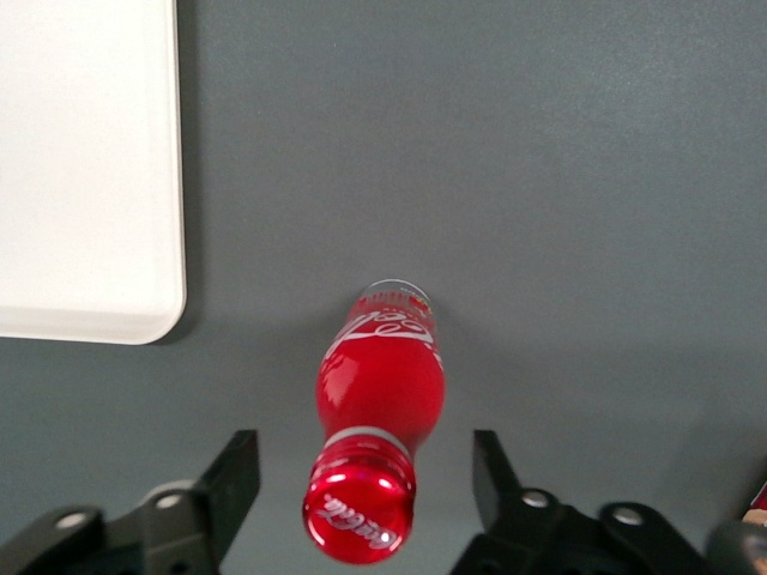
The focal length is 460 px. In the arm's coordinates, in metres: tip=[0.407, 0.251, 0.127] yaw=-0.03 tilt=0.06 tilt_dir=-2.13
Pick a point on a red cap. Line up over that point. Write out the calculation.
Red cap: at (357, 502)
Spot straight below the gripper: (359, 446)
Gap right in the image ≈ 0.003 m
Gap up in the image ≈ 0.005 m (measured in the arm's xy plane; from this camera angle, the point appears below the landing spot)
Image right, in the arm's axes = (cos(yaw), sin(yaw)) = (cos(-0.03), sin(-0.03)) = (1.000, -0.030)
Image up, in the arm's axes = (-sin(yaw), cos(yaw)) = (0.030, 1.000)
Move = gap right × image right + gap up × image up = 0.003 × (1.000, -0.030) + 0.005 × (0.030, 1.000) = (0.003, 0.005) m
Goal = tip + move = (0.407, 0.251) + (0.003, 0.005) = (0.410, 0.256) m
Distance to move = √(0.003² + 0.005²) = 0.006 m
Already lined up (within 0.02 m)? 0.006 < 0.02, so yes
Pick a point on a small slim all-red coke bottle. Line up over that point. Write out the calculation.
Small slim all-red coke bottle: at (381, 377)
Spot straight below the gripper: (359, 446)
Gap right in the image ≈ 0.006 m
Gap up in the image ≈ 0.019 m
Image right, in the arm's axes = (cos(yaw), sin(yaw)) = (cos(-0.03), sin(-0.03)) = (1.000, -0.030)
Image up, in the arm's axes = (-sin(yaw), cos(yaw)) = (0.030, 1.000)
Move = gap right × image right + gap up × image up = 0.006 × (1.000, -0.030) + 0.019 × (0.030, 1.000) = (0.007, 0.019) m
Goal = tip + move = (0.407, 0.251) + (0.007, 0.019) = (0.414, 0.270) m
Distance to move = √(0.007² + 0.019²) = 0.02025 m
Already lined up (within 0.02 m)? 0.02025 ≥ 0.02, so no
